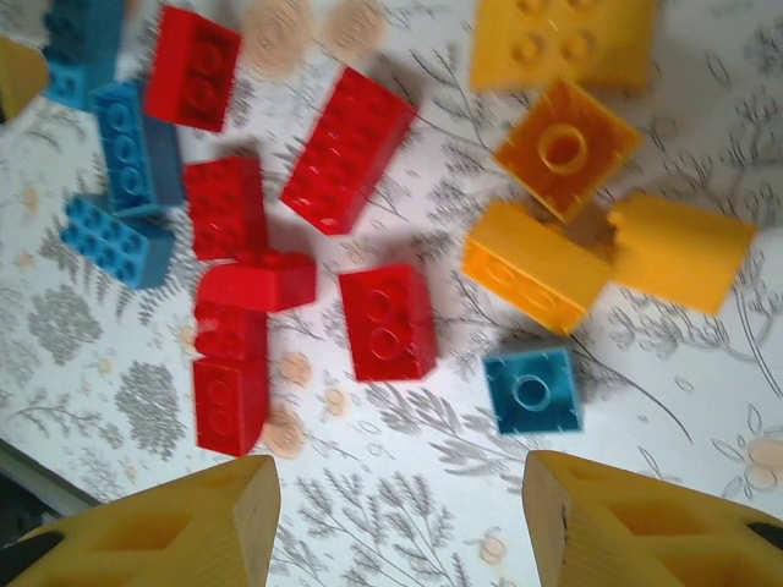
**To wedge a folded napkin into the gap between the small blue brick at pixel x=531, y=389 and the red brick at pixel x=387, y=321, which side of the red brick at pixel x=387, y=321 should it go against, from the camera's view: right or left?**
right

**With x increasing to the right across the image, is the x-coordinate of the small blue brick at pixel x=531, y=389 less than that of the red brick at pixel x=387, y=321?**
no

